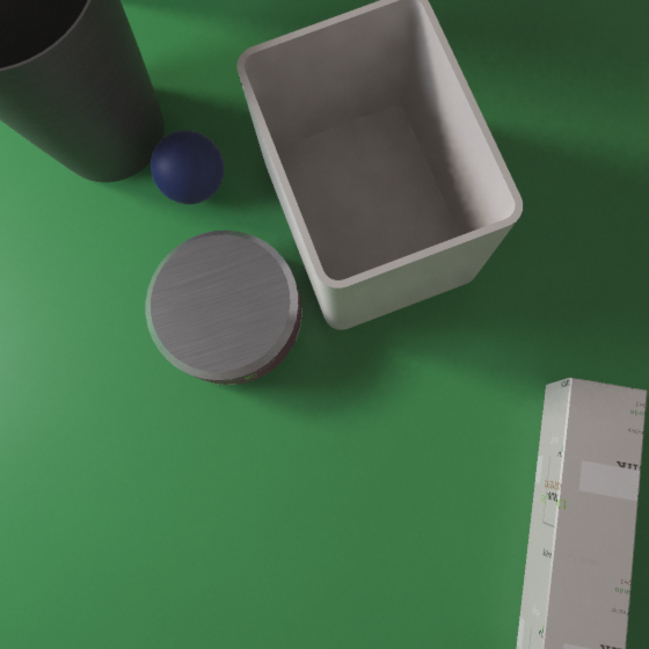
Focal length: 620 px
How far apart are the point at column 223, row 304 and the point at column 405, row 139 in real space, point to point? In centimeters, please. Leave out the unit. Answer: 15.6
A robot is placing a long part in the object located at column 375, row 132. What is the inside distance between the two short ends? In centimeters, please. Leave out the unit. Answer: 11.9
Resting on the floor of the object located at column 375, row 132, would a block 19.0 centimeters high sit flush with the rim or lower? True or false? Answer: False.
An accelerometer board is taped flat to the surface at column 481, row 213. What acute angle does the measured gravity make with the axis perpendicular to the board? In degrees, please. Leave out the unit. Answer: 90
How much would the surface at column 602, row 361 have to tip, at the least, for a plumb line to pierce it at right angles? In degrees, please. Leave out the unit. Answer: 0
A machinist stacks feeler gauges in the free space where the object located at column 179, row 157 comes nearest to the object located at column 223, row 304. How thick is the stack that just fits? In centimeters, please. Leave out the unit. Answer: 2.5
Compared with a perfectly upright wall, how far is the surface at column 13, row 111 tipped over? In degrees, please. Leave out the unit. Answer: 4
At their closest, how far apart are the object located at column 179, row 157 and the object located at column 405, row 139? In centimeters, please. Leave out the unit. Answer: 2.4
